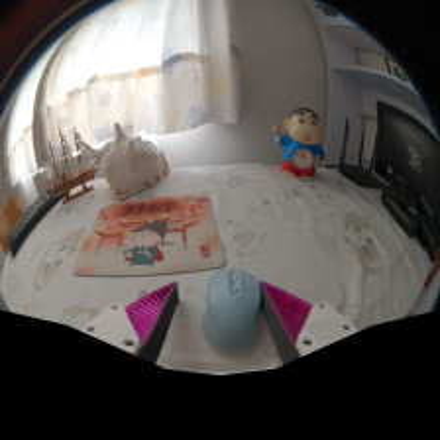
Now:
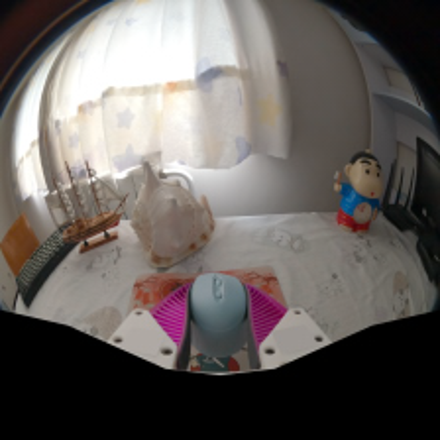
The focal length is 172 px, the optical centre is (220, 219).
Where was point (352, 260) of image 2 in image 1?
[289, 194]
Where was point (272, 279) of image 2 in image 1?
[204, 200]
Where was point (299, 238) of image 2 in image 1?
[238, 178]
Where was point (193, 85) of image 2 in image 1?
[159, 69]
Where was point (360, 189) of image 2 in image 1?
[296, 136]
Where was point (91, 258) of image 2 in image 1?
[70, 204]
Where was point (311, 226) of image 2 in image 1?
[252, 172]
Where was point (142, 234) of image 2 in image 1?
[110, 176]
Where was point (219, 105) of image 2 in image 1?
[177, 82]
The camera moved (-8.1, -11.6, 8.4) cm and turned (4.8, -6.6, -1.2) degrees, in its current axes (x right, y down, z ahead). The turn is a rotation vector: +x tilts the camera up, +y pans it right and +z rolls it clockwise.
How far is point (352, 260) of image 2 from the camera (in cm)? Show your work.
In image 1: (289, 194)
Lens distortion: too large to triangulate
Depth ~ 28.7 cm
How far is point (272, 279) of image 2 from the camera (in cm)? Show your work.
In image 1: (204, 200)
Lens distortion: too large to triangulate
Depth ~ 28.2 cm
